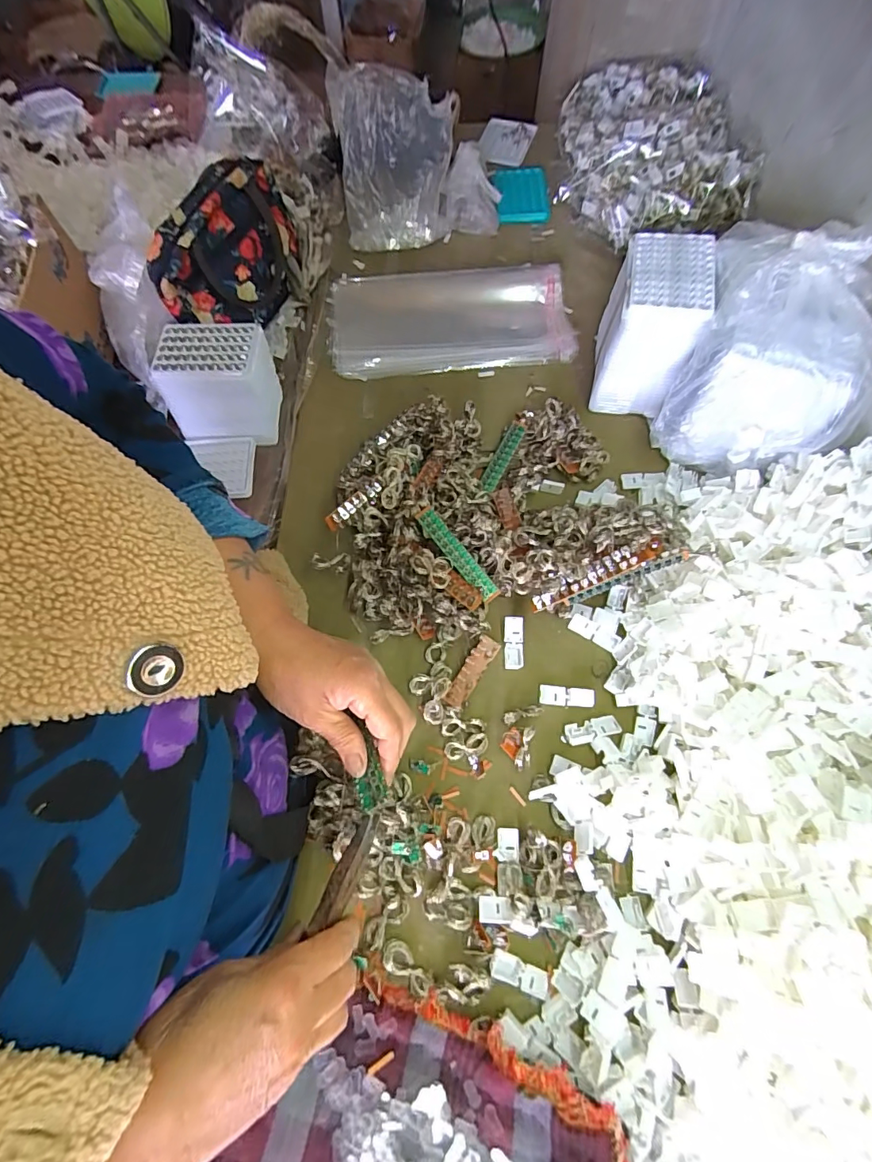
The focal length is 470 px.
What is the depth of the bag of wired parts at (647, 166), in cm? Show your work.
Edge pixels: (560, 155), (762, 155)
True span ≈ 32.4 cm
Span in the image = 762 − 560 = 202 px
Depth = focal length × true span ÷ span in the image = 470 × 32.4 ÷ 202 = 75.4 cm
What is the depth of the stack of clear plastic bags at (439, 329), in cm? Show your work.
Edge pixels: (330, 332), (568, 314)
True span ≈ 34.8 cm
Span in the image = √((568 − 330)² + (332 − 314)²) = 239 px
Depth = focal length × true span ÷ span in the image = 470 × 34.8 ÷ 239 = 68.4 cm
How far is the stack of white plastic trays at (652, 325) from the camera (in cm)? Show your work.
Edge pixels: (687, 234), (620, 415)
True span ≈ 23.6 cm
Span in the image = √((687 − 620)² + (415 − 234)²) = 193 px
Depth = focal length × true span ÷ span in the image = 470 × 23.6 ÷ 193 = 57.5 cm
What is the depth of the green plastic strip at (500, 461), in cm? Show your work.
Edge pixels: (519, 422), (484, 492)
True span ≈ 9.9 cm
Span in the image = √((519 − 484)² + (492 − 422)²) = 78 px
Depth = focal length × true span ÷ span in the image = 470 × 9.9 ÷ 78 = 59.7 cm
